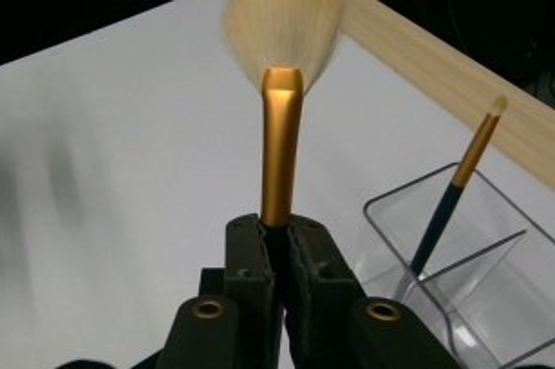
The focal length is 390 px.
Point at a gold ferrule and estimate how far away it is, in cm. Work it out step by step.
Location: (282, 80)
Endpoints: (280, 225), (283, 68)
Size in pixels = √((283 - 280)² + (225 - 68)²) = 157 px
Actual size ≈ 3.7 cm
Depth = focal length · actual size / size in pixels = 390 · 3.7 / 157 = 9.2 cm
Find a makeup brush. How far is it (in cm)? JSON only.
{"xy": [445, 210], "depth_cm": 19.6}
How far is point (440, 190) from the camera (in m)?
0.20
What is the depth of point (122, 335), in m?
0.27
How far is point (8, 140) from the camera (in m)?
0.41
